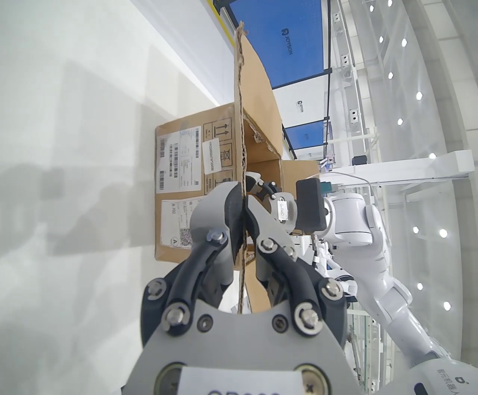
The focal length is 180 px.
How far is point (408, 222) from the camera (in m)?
5.11
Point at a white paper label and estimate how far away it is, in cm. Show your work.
Location: (178, 155)
Edge pixels: (178, 131), (179, 191)
Apparent size = √((179 - 178)² + (191 - 131)²) = 60 px
Physical size ≈ 9.9 cm
Distance = focal length × physical size / apparent size = 180 × 9.9 / 60 = 29.7 cm
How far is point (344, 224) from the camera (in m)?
0.33
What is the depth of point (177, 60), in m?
0.37
